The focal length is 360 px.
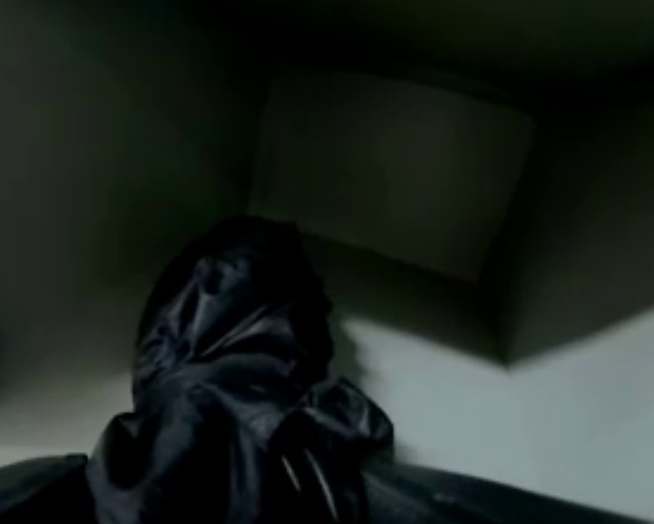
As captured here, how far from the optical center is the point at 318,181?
1.366 feet

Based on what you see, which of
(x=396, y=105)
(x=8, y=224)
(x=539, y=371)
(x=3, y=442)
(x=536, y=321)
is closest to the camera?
(x=3, y=442)

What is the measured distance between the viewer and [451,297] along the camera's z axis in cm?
36.2

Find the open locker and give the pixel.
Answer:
[645, 326]

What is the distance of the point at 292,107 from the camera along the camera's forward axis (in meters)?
0.40

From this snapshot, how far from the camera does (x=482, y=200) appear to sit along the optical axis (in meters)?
0.39

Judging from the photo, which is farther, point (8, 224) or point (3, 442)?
point (8, 224)

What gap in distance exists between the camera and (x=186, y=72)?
232 millimetres

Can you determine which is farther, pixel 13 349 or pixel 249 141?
pixel 249 141

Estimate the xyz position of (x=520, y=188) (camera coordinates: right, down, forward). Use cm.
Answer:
(19.7, -7.4, 36.2)

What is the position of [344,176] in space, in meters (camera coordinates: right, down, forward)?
(0.022, -0.096, 0.410)

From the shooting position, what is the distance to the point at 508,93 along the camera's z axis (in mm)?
338

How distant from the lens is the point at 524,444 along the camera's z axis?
18.8 centimetres

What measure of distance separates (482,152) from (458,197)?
0.05 m

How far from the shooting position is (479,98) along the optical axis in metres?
0.36

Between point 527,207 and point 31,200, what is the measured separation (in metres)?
0.38

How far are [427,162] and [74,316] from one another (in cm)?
35.9

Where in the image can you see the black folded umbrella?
[235,361]

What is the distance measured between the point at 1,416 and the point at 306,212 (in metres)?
0.37
